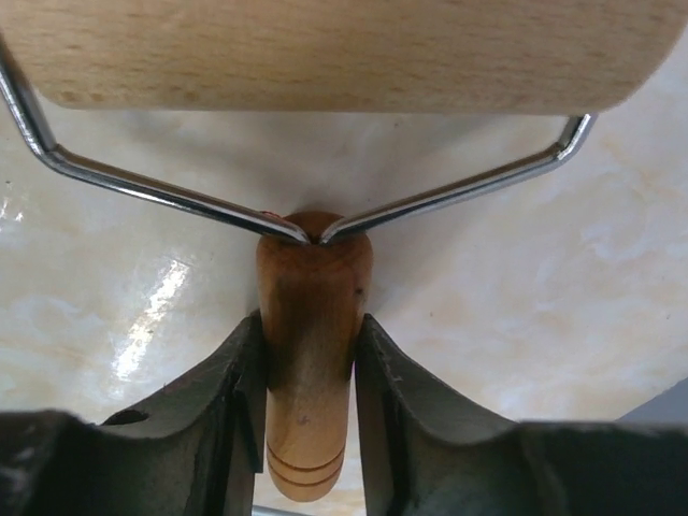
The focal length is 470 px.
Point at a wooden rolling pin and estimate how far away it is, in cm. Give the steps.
Location: (400, 56)
Edge pixels: (14, 56), (664, 56)
Size in pixels = 664 - 14 = 650 px
Actual size ~ 9.0 cm
Distance from the camera = focal length * actual size / size in pixels = 470 * 9.0 / 650 = 6.5 cm
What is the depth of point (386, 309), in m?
0.151
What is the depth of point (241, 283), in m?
0.139
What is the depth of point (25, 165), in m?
0.110
